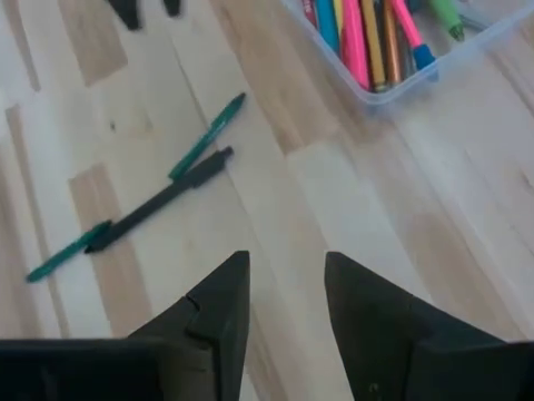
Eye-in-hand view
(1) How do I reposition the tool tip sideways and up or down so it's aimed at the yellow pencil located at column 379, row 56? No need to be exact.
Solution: 7 cm to the right / 6 cm up
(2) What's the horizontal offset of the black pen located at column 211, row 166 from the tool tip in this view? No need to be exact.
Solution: 4 cm to the left
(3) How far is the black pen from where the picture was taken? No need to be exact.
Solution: approximately 28 cm
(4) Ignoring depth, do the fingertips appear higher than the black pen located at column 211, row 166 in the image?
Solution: no
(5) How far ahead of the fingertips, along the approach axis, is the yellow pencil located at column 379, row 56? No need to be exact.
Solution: approximately 17 cm
